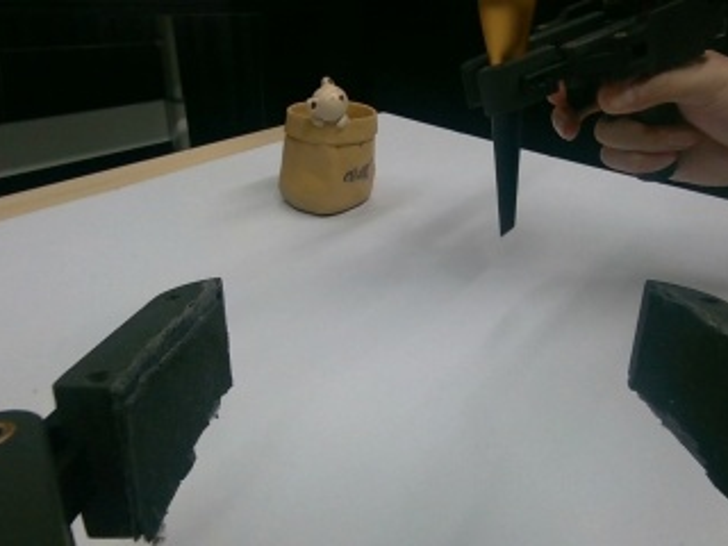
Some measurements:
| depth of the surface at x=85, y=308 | 0.294 m |
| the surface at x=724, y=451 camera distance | 0.075 m |
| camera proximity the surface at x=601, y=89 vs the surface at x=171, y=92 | The surface at x=601, y=89 |
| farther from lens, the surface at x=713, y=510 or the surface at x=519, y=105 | The surface at x=519, y=105 |
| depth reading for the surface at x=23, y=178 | 1.691 m |
